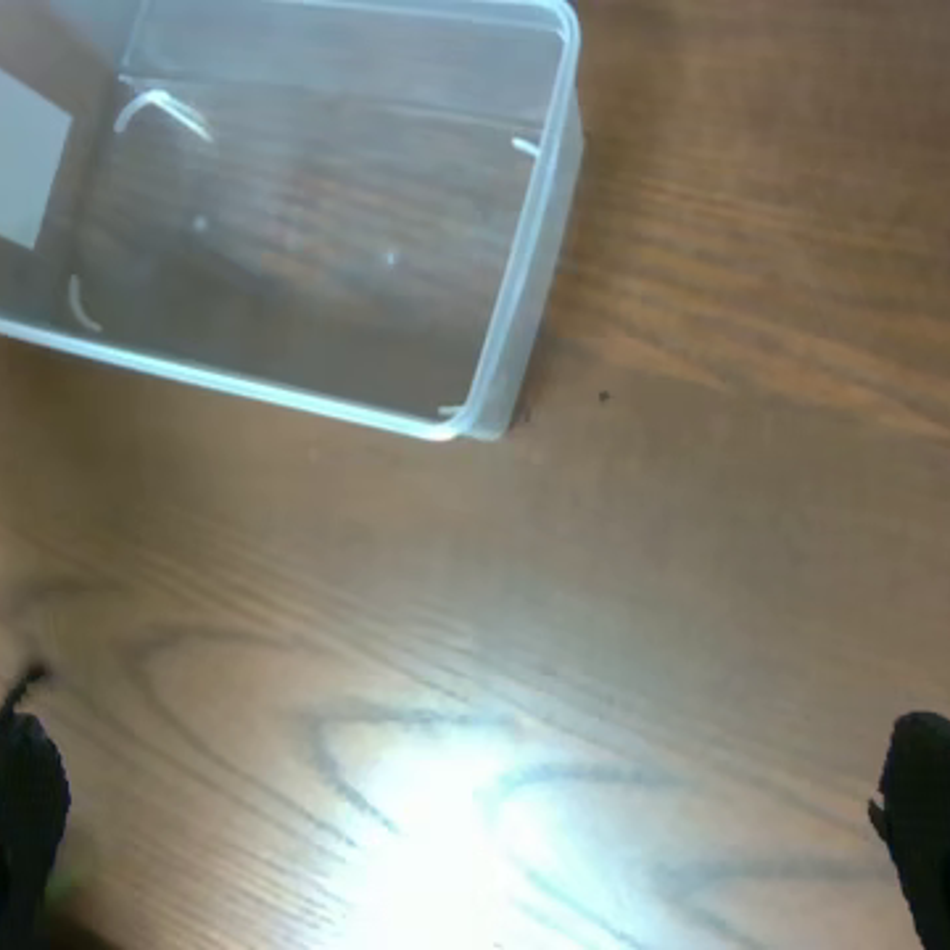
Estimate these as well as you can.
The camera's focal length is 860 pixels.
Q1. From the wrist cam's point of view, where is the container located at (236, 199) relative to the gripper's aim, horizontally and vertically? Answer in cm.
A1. 13.1 centimeters left / 1.1 centimeters up

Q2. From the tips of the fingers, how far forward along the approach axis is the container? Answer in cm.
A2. about 42.7 centimeters

